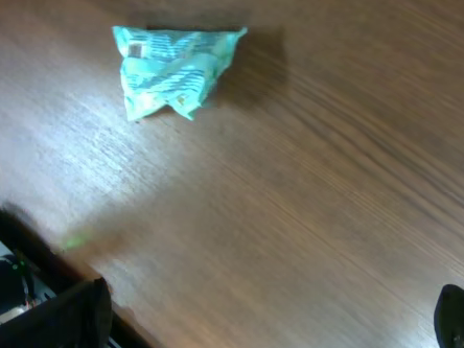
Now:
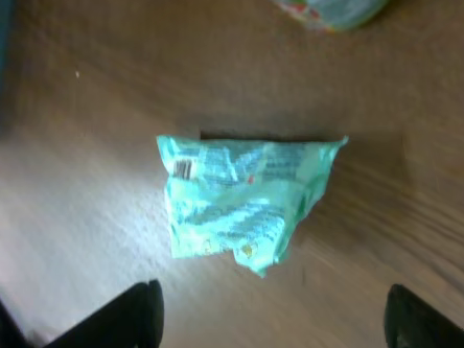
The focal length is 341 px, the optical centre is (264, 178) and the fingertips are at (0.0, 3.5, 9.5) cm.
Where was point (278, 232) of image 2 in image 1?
[200, 86]
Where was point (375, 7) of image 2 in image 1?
out of view
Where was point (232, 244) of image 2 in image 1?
[171, 95]
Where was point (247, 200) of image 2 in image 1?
[180, 67]
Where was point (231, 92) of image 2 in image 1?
out of view
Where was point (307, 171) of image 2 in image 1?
[220, 48]
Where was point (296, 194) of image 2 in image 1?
[212, 62]
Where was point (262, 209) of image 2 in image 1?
[190, 72]
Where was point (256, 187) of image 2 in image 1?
[187, 59]
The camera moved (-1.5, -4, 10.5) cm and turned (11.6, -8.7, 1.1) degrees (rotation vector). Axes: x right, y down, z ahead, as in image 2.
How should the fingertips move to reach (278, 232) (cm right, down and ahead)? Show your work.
Same point in image 1: (200, 86)
Lens distortion: small
Corrected for the turn = (200, 86) rotated by (-11.6, 8.7, -1.1) degrees = (253, 159)
Shift in y = 159 − 232 = -73 px
Pixels from centre = 159 − 178 = -19 px
Depth = (focal length × move down − pixels from centre × move ahead) / shift = (341 × (-4) − (-19) × 10.5) / (-73) = (-1364 − (-199.5)) / (-73) = -1164.5 / (-73) = 16.0 cm
Right of the camera = (x − centre x) × depth / focal length = (278 − 264) × 16.0 / 341 = 0.7 cm
Down from the camera = (y − centre y) × depth / focal length = (232 − 178) × 16.0 / 341 = 2.5 cm
From the fingertips = (right, down, depth) − fingertips = (0.7, 2.5, 16.0) − (0.0, 3.5, 9.5) = (0.7, -1.0, 6.5) cm
Between the fingers? no
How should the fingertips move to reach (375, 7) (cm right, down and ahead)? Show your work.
Same point in image 1: out of view, so can't triangulate
Depth by eye ≈ 16.2 cm
Right of the camera = (x − centre x) × depth / focal length = (375 − 264) × 16.2 / 341 = 5.3 cm
Down from the camera = (y − centre y) × depth / focal length = (7 − 178) × 16.2 / 341 = -8.1 cm
From the fingertips = (right, down, depth) − fingertips = (5.3, -8.1, 16.2) − (0.0, 3.5, 9.5) = (5.3, -11.6, 6.7) cm
Between the fingers? no
